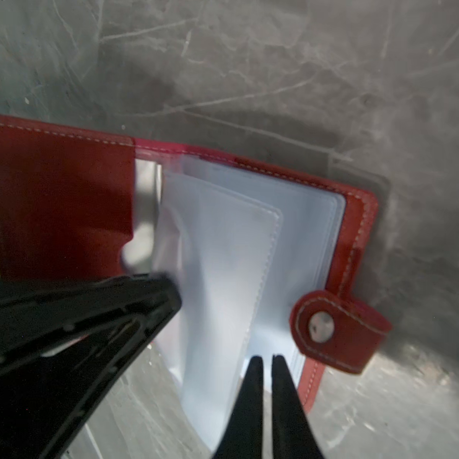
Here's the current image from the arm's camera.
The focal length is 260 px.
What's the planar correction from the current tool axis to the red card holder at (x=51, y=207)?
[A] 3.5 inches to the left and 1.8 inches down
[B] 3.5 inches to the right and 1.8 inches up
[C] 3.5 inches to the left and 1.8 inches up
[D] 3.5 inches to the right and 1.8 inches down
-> [C] 3.5 inches to the left and 1.8 inches up
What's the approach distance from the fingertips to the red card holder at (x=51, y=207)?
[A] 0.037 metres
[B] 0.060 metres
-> [A] 0.037 metres
